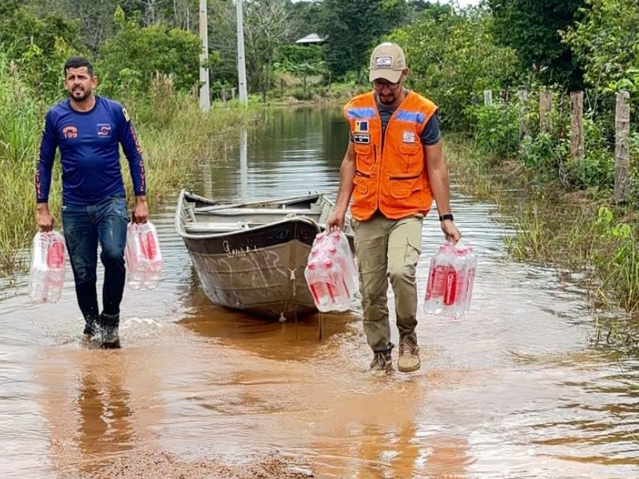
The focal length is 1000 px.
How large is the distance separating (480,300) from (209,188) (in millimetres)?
9345

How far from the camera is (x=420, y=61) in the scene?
2947 centimetres

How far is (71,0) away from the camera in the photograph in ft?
171

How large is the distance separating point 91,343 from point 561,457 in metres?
3.69

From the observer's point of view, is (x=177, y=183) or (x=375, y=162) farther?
(x=177, y=183)

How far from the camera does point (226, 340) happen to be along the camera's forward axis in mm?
7714

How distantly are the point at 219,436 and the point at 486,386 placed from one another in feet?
5.98

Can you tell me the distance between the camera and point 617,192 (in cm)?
1255

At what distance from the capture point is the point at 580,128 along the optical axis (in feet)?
46.4

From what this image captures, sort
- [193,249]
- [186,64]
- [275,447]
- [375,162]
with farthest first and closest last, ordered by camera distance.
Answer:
[186,64] > [193,249] > [375,162] > [275,447]

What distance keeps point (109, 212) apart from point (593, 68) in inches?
424

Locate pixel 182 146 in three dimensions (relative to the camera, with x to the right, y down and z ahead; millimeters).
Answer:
(-2907, -1965, 21226)

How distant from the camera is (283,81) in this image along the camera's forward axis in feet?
221

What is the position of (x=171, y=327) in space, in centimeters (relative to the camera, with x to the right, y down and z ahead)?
(-120, 71, 811)

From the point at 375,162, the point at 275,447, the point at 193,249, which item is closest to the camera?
the point at 275,447

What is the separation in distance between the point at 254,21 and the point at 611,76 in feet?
157

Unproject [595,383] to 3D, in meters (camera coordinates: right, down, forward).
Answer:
(1.74, 0.90, 6.37)

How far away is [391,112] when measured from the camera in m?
6.08

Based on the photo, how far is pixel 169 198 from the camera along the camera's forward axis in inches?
606

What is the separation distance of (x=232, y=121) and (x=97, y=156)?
96.5 ft

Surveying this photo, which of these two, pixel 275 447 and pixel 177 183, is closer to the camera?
pixel 275 447

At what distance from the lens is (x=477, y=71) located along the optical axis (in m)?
24.8

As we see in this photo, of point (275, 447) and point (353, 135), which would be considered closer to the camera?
point (275, 447)
